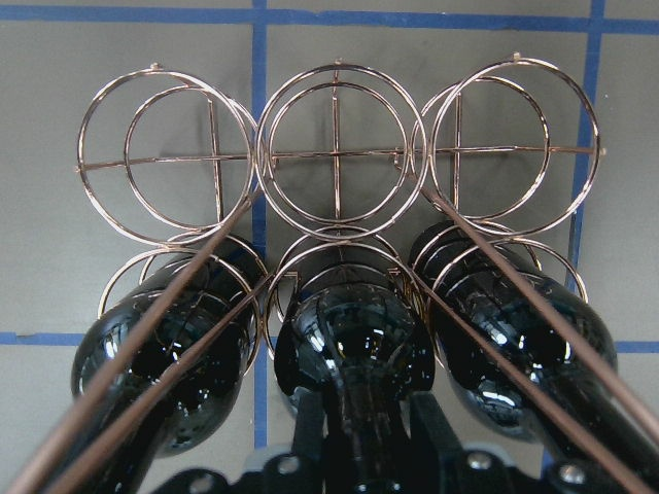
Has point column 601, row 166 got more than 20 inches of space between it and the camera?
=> nope
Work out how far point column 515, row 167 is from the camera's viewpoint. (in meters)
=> I'd say 0.349 meters.
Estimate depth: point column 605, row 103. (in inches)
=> 13.5 inches or so.
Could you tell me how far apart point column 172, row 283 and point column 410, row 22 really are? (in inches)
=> Approximately 9.5 inches.
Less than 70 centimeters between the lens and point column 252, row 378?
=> yep
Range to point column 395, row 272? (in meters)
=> Looks like 0.280 meters.
